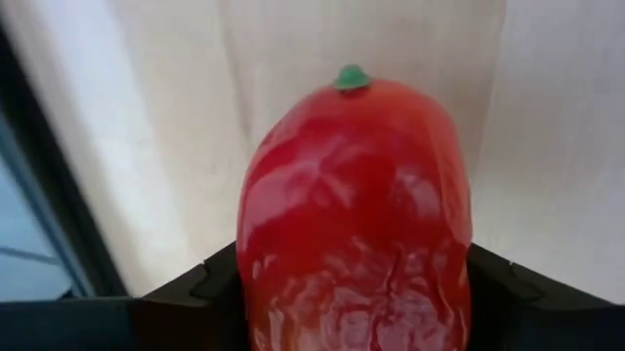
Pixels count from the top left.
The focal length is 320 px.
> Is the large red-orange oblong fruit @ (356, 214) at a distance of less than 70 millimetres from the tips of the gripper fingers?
yes
